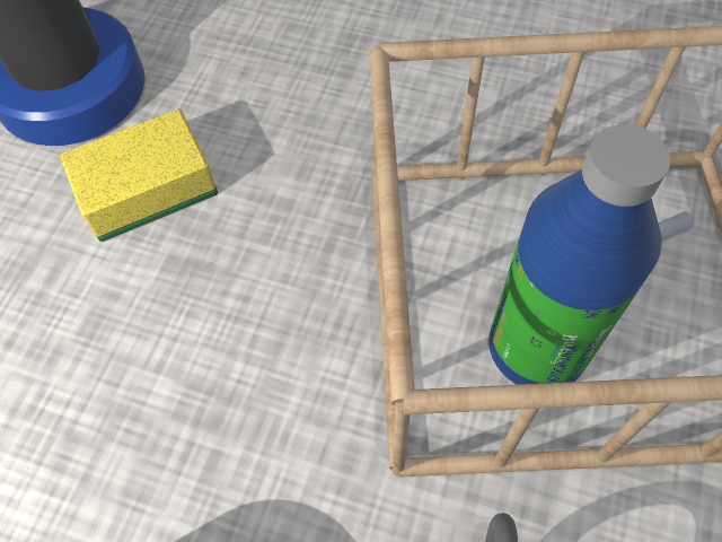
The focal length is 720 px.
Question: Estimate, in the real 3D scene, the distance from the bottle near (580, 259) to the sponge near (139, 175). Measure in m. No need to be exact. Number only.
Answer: 0.29

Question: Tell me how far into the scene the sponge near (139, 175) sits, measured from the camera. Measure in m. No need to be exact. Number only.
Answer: 0.46

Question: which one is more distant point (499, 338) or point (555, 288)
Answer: point (499, 338)

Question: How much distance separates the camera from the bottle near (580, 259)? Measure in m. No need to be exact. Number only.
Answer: 0.30

